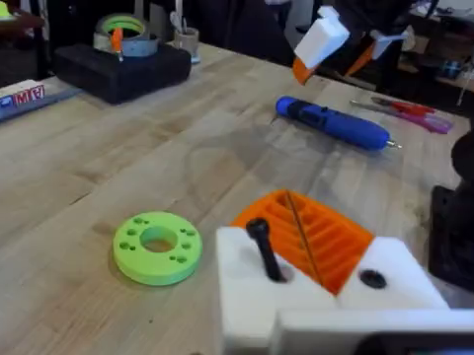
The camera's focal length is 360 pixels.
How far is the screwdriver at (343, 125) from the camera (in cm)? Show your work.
True size ~ 23.7 cm
Edge pixels: (278, 101), (401, 147)
Size in pixels = sqrt((401 - 278)**2 + (147 - 101)**2) = 131 px
Depth = focal length * true size / size in pixels = 360 * 23.7 / 131 = 65.1 cm
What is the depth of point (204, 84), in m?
0.793
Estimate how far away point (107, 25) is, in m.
0.718
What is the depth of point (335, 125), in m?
0.630
